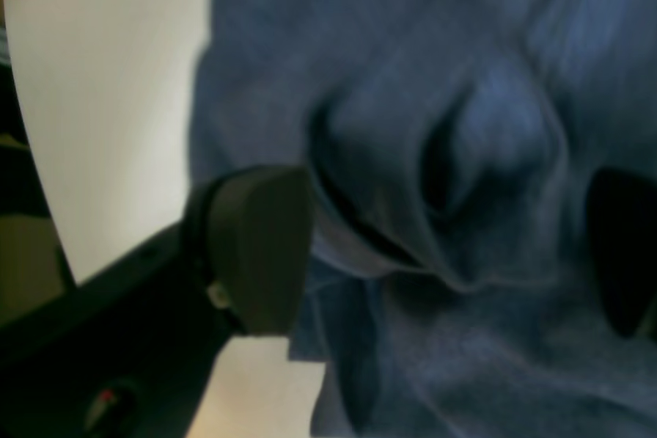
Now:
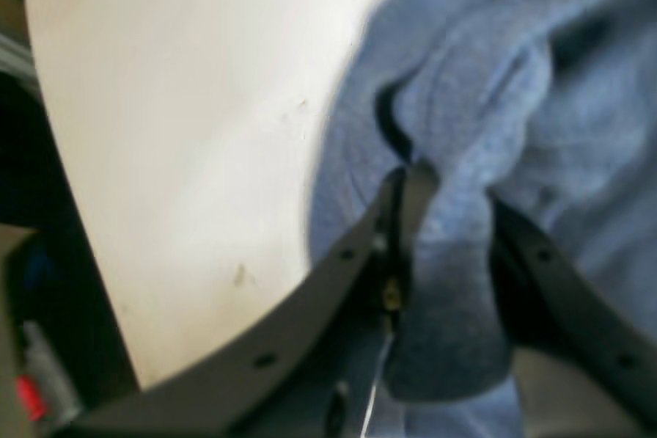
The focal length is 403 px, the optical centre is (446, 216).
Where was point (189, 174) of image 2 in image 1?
[132, 134]
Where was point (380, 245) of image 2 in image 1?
on the gripper
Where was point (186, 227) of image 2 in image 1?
[134, 193]
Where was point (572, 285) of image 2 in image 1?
on the gripper
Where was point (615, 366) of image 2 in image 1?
on the gripper
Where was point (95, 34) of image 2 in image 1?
out of view
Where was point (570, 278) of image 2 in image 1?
on the gripper
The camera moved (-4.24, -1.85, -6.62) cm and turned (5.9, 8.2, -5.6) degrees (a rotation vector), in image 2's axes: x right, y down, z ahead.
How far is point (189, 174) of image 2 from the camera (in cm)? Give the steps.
In image 1: (132, 134)
Lens distortion: small
Without the rotation = (132, 134) rotated by (-5.9, -8.2, 5.6) degrees = (45, 132)
Shift in x = 45 - 189 = -144 px
Pixels from centre = 45 - 446 = -401 px
Depth = (focal length * move right - pixels from centre * move ahead) / shift = (403 * (-4.24) - (-401) * (-6.62)) / (-144) = (-1708.72 - 2654.62) / (-144) = -4363.34 / (-144) = 30.3 cm
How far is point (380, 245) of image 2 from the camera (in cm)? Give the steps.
In image 1: it moves with the camera, so can't triangulate
Estimated depth ≈ 8.8 cm
